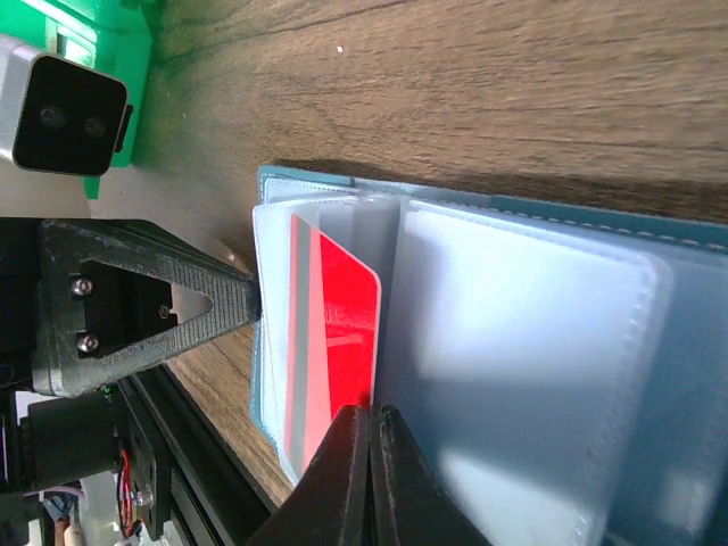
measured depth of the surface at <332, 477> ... 6.4 cm.
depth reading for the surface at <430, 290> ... 8.7 cm.
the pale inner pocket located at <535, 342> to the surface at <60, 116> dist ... 18.4 cm.
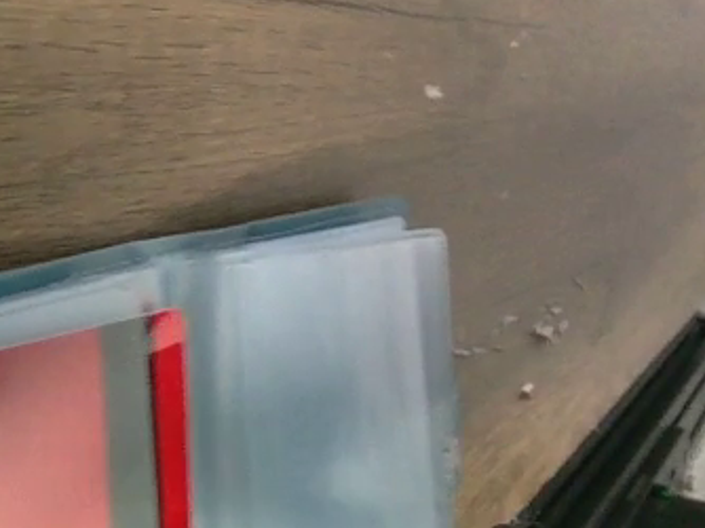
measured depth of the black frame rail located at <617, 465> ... 41.9 cm.
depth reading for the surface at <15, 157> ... 11.8 cm.
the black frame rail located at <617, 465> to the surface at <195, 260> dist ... 33.5 cm.
